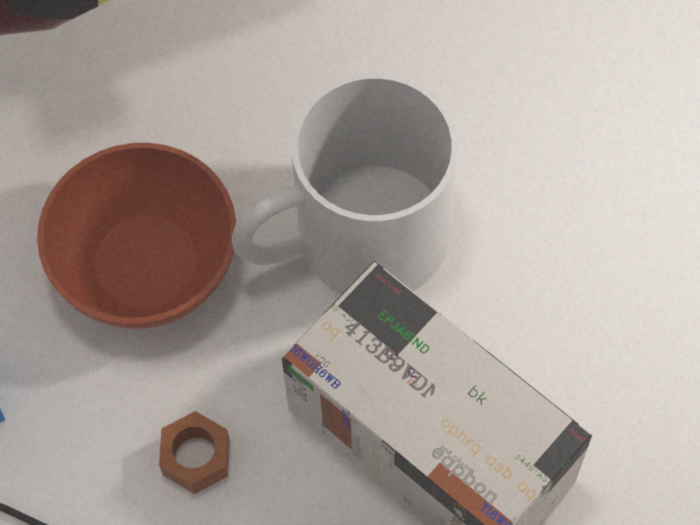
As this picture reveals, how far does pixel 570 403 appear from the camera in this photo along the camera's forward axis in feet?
2.858

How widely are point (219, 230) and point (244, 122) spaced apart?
7.6cm

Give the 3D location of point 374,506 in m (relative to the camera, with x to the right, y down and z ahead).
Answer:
(0.012, 0.118, 0.851)

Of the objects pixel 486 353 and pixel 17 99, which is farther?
pixel 17 99

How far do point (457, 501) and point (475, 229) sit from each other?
183mm

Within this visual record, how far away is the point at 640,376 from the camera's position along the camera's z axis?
87.7cm

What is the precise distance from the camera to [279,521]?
849 millimetres

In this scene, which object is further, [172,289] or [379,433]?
[172,289]

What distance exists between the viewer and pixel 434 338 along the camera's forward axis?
807 mm

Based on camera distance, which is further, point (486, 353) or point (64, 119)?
point (64, 119)

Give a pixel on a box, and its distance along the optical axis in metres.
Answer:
(430, 410), 0.793 metres

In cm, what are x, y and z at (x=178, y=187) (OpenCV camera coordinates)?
(-8.8, -3.8, 90.2)

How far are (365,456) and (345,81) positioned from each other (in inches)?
7.00

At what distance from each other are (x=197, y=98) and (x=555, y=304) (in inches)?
8.72

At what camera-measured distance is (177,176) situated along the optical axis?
0.898 m

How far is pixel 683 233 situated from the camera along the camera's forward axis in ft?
2.979

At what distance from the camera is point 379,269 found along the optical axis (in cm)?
82.2

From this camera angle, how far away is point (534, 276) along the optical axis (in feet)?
2.951
